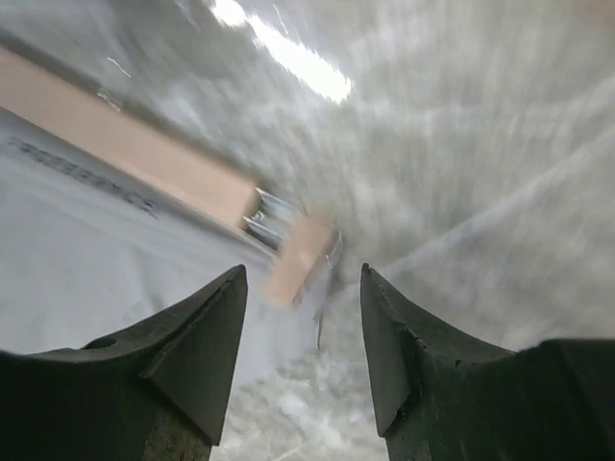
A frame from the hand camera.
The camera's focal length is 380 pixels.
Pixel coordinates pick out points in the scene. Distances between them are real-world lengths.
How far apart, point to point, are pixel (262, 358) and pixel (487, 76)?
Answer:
That's roughly 201 millimeters.
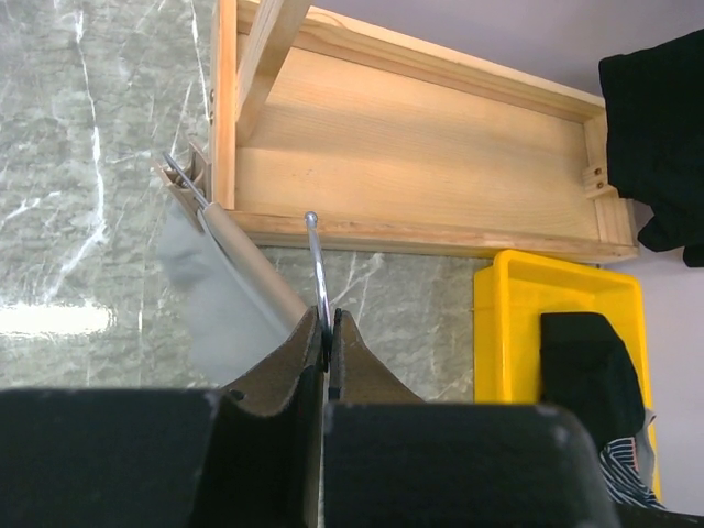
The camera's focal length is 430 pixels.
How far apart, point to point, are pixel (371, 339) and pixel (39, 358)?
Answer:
That's roughly 288 millimeters.
